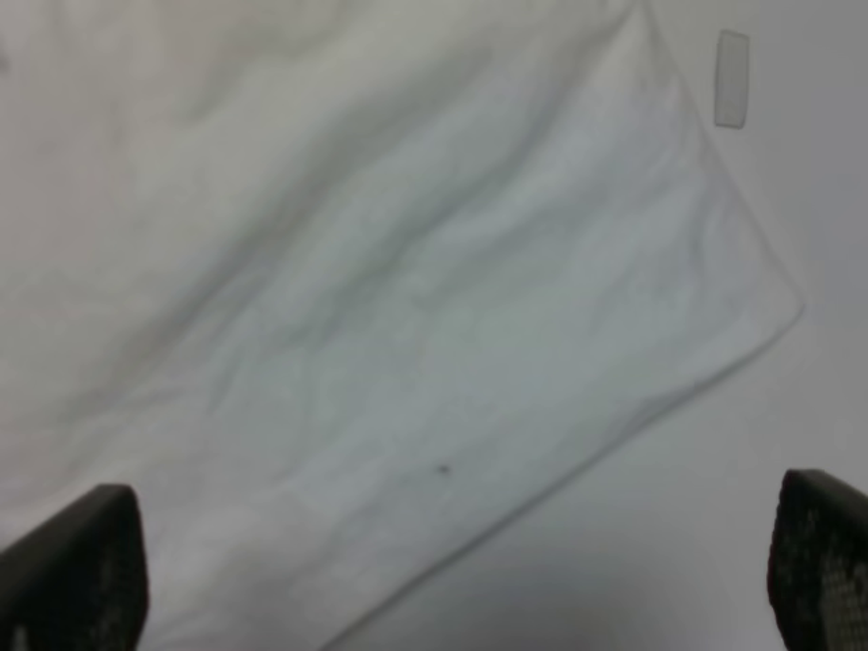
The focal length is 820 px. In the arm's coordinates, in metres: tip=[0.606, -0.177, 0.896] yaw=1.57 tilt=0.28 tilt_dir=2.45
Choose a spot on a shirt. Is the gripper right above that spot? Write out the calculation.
Shirt: pixel (381, 300)
Spot straight below the gripper: (347, 337)
Error right in the image: about 0.011 m
Error up in the image: about 0.011 m
Image right, in the arm's axes = (cos(yaw), sin(yaw)) = (cos(1.57), sin(1.57)) = (0.001, 1.000)
Image up, in the arm's axes = (-sin(yaw), cos(yaw)) = (-1.000, 0.001)
Move = error right * image right + error up * image up = 0.011 * (0.001, 1.000) + 0.011 * (-1.000, 0.001) = (-0.011, 0.011) m
Target = tip + move = (0.606, -0.177) + (-0.011, 0.011) = (0.595, -0.166) m
Length of the move = sqrt((-0.011)^2 + 0.011^2) = 0.016 m
Lined up (within 0.02 m)? 0.016 < 0.02, so yes
